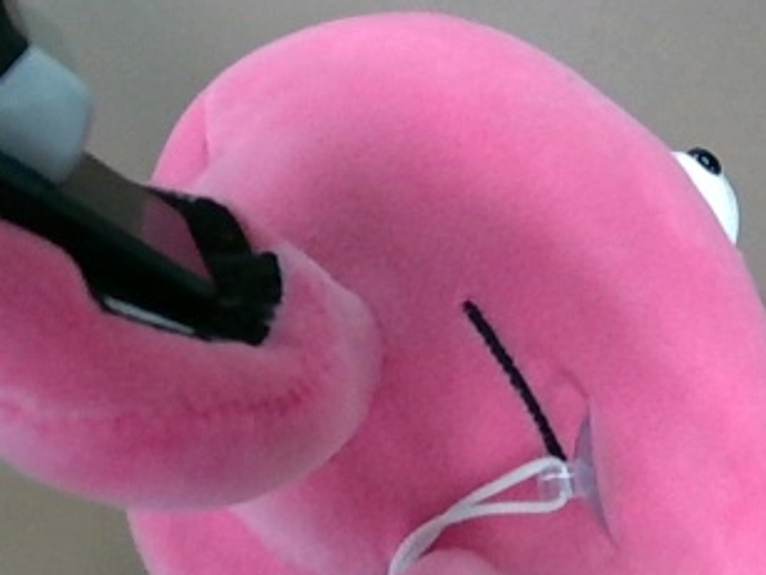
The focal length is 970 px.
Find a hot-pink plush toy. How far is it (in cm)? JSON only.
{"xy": [513, 387], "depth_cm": 16.2}
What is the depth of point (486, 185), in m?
0.167
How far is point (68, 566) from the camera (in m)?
0.605
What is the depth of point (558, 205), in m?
0.168
